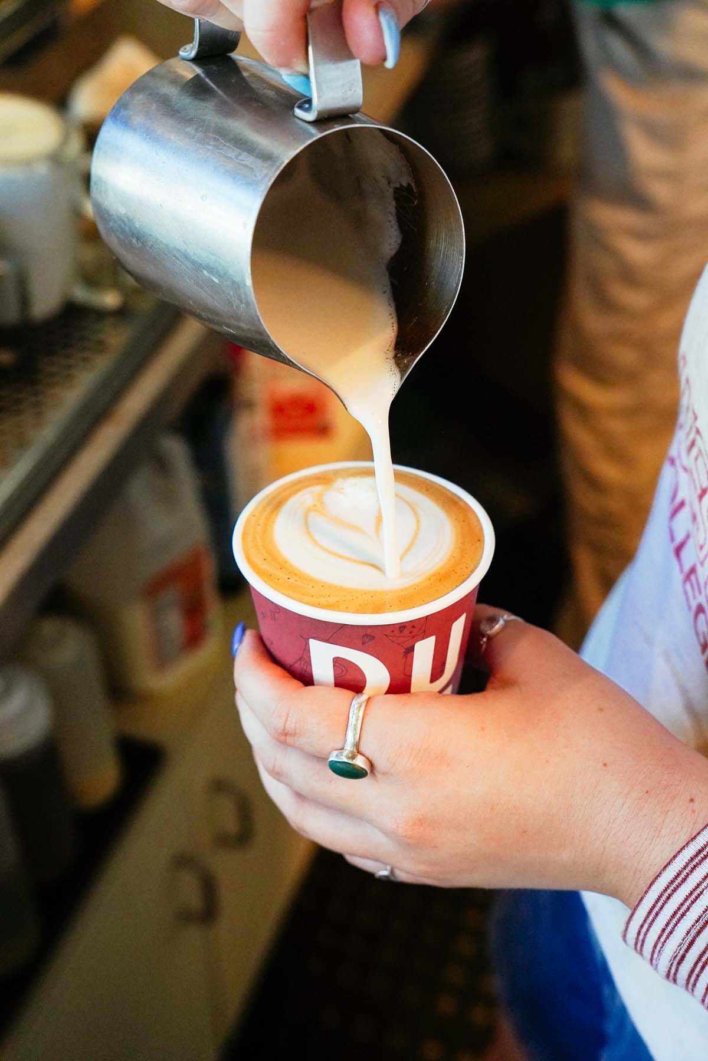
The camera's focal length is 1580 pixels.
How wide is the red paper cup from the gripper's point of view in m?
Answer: 0.079 meters.
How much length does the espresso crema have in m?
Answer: 0.089 meters.
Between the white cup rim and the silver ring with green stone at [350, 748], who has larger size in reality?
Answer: The white cup rim.
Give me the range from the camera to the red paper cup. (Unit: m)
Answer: 0.540 meters.
